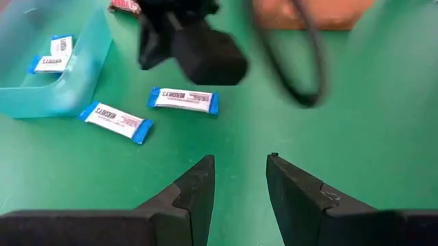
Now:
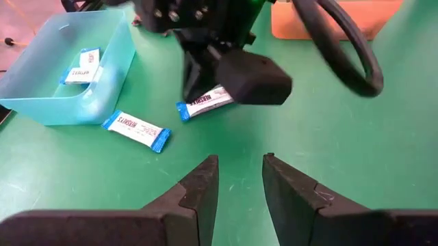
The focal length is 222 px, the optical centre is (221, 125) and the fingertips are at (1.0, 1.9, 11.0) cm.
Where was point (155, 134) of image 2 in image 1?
[136, 125]
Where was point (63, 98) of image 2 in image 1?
[33, 89]
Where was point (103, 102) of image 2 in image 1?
[79, 92]
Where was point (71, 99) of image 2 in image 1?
[42, 90]
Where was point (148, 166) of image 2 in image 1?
[129, 159]
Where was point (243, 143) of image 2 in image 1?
[225, 132]
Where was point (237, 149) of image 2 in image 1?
[219, 138]
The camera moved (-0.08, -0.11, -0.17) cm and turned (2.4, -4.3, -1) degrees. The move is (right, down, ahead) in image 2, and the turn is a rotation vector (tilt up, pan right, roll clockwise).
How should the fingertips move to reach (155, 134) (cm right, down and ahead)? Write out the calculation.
Match in image 1: (136, 125)
Lens distortion: small
Corrected for the turn = (136, 125) rotated by (-2.4, 4.3, 1) degrees = (154, 133)
Parallax in x = 154 - 155 = -1 px, too small to triangulate
Depth by eye ≈ 28.2 cm
Right of the camera = (x - centre x) · depth / focal length = (155 - 221) · 28.2 / 222 = -8.4 cm
Down from the camera = (y - centre y) · depth / focal length = (134 - 125) · 28.2 / 222 = 1.1 cm
From the fingertips = (right, down, depth) - fingertips = (-8.4, 1.1, 28.2) - (1.0, 1.9, 11.0) = (-9.4, -0.8, 17.2) cm
Between the fingers? no
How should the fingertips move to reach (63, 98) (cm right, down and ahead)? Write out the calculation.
Match in image 1: (33, 89)
Lens distortion: small
Corrected for the turn = (33, 89) rotated by (-2.4, 4.3, 1) degrees = (61, 97)
Parallax in x = 61 - 63 = -2 px, too small to triangulate
Depth by eye ≈ 25.4 cm
Right of the camera ≈ -18.3 cm
Down from the camera ≈ -3.1 cm
From the fingertips = (right, down, depth) - fingertips = (-18.3, -3.1, 25.4) - (1.0, 1.9, 11.0) = (-19.3, -5.0, 14.4) cm
Between the fingers? no
